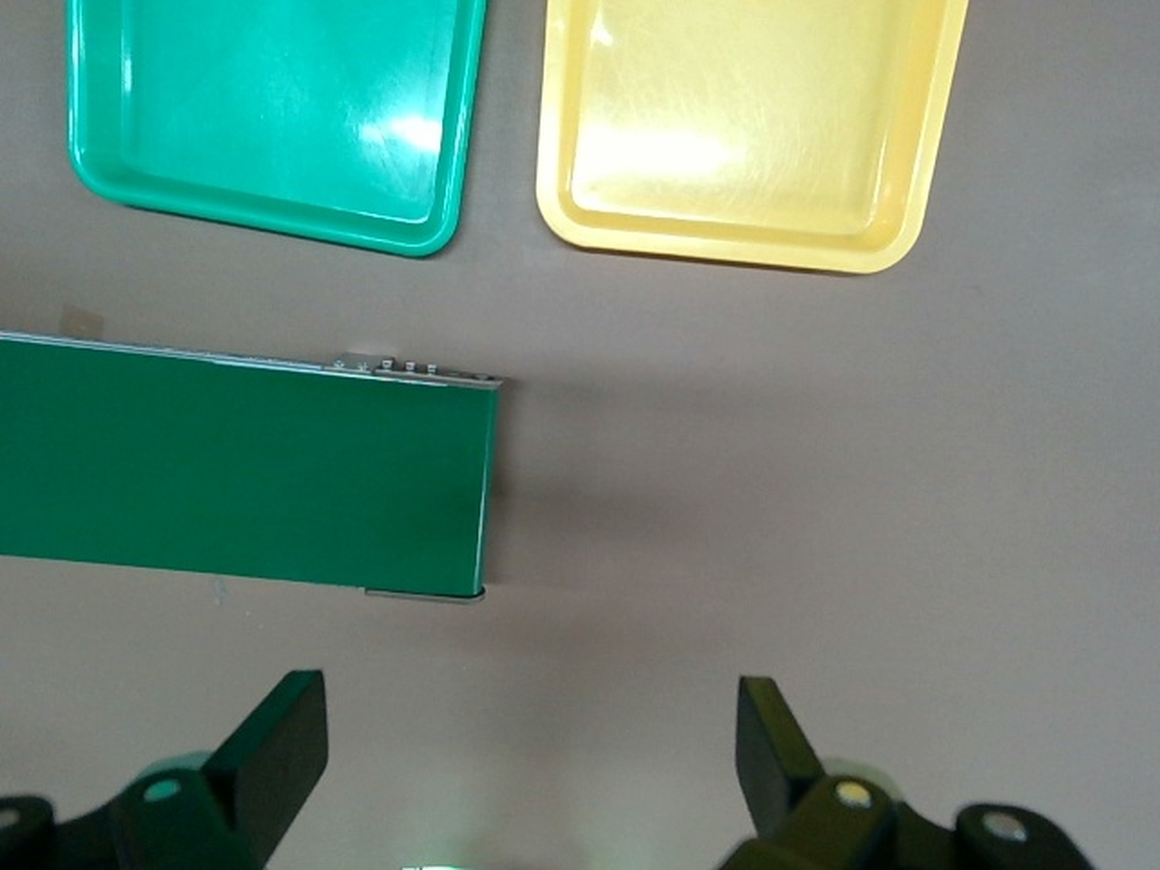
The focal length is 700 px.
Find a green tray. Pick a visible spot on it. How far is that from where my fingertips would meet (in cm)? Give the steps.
Where the fingertips would meet: pixel (538, 693), depth ≈ 16.4 cm
Green tray: pixel (312, 118), depth ≈ 47.2 cm
Ahead = object depth − fingertip depth = 47.2 − 16.4 = 30.8 cm
Right of the fingertips ≈ -17.4 cm
Down from the fingertips ≈ -27.6 cm
Total distance = √(ahead² + right² + down²) = √(30.8² + (-17.4)² + (-27.6)²) = 44.9 cm
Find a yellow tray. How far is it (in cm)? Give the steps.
Pixel: (751, 131)
Opposite edges: (543, 114), (939, 138)
Apparent size = √((939 − 543)² + (138 − 114)²) = 397 px
Physical size ≈ 26.4 cm
Distance from the camera = focal length × physical size ÷ apparent size = 700 × 26.4 ÷ 397 = 46.5 cm
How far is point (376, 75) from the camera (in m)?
0.466
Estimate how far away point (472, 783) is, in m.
0.616
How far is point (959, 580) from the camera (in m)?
0.577
